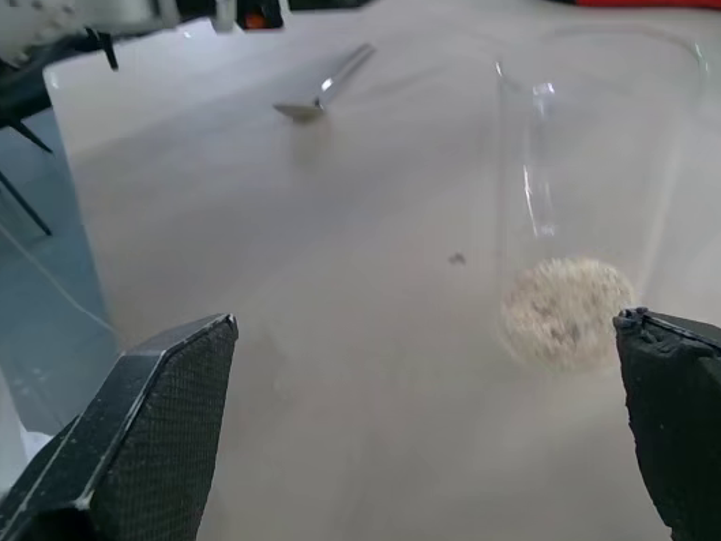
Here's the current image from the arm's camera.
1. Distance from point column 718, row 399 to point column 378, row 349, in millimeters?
187 mm.
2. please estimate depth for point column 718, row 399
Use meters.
0.066 m.
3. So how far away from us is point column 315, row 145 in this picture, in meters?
0.392 m.
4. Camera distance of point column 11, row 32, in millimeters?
311 mm.
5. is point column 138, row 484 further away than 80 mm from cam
No.
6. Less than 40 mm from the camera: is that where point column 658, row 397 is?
No.
